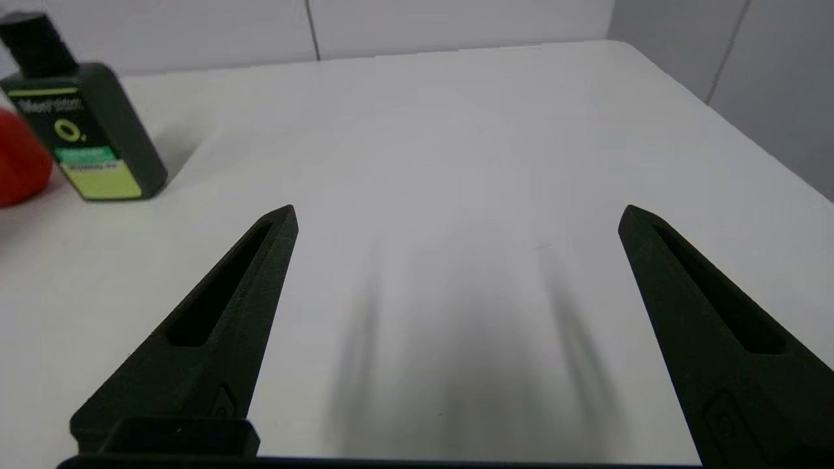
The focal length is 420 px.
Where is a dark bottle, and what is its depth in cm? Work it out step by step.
Location: (65, 93)
Opposite edges: (37, 136), (116, 77)
Apparent size = √((116 − 37)² + (136 − 77)²) = 99 px
Actual size ≈ 6.8 cm
Distance = focal length × actual size ÷ apparent size = 420 × 6.8 ÷ 99 = 28.8 cm
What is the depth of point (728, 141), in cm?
36.2
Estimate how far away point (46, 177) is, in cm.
36.2
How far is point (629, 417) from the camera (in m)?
0.18
